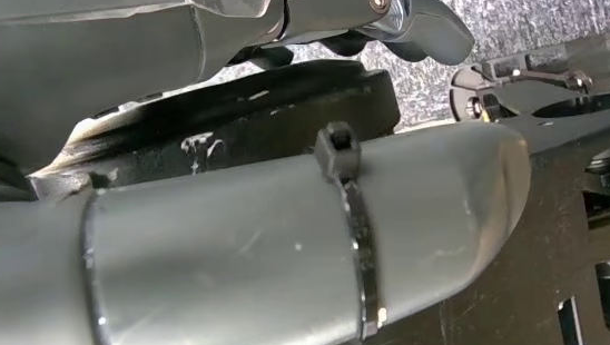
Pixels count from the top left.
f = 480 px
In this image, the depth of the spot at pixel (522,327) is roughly 15.2 centimeters.
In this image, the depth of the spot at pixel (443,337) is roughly 13.8 centimeters.
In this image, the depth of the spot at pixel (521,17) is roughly 61.2 centimeters.
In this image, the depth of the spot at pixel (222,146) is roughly 11.4 centimeters.
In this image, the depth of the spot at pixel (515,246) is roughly 14.8 centimeters.
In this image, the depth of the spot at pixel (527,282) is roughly 15.2 centimeters.
